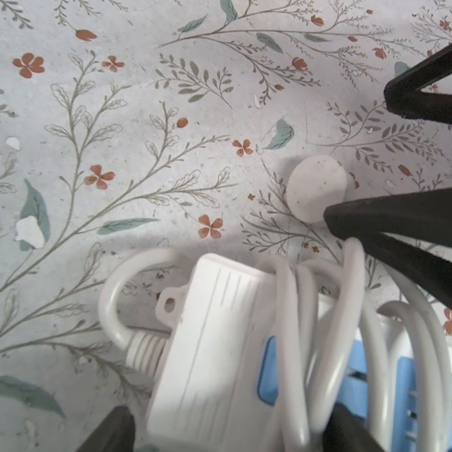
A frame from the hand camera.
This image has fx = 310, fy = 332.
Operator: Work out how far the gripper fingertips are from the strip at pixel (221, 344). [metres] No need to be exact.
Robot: ~0.02m.
